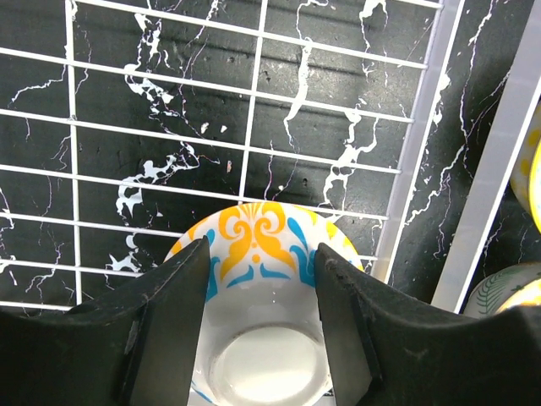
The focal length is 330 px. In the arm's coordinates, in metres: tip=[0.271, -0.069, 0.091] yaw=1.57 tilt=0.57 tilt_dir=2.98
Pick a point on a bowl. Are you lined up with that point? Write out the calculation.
Bowl: at (262, 245)
Spot straight below the gripper: (260, 247)
Error right in the image ≈ 0.000 m
Error up in the image ≈ 0.005 m
Image right, in the arm's axes = (cos(yaw), sin(yaw)) = (cos(1.57), sin(1.57)) = (0.001, 1.000)
Image up, in the arm's axes = (-sin(yaw), cos(yaw)) = (-1.000, 0.001)
Move = error right × image right + error up × image up = 0.000 × (0.001, 1.000) + 0.005 × (-1.000, 0.001) = (-0.005, 0.000) m
Target = tip + move = (0.271, -0.069) + (-0.005, 0.000) = (0.266, -0.069) m
Length of the move = √((-0.005)² + 0.000²) = 0.005 m
Lined up (within 0.02 m)? 0.005 < 0.02, so yes
